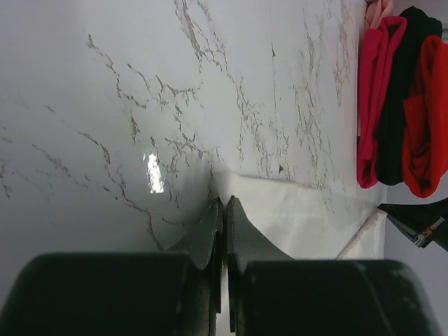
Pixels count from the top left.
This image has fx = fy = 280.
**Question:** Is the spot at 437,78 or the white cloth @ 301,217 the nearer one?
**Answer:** The white cloth @ 301,217

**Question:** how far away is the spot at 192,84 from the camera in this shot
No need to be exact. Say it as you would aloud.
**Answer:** Thirteen centimetres

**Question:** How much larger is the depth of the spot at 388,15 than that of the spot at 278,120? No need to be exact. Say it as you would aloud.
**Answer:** Fifteen centimetres

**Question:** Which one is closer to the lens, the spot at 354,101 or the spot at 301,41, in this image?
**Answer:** The spot at 301,41

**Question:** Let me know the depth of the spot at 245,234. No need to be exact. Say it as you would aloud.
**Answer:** Nine centimetres

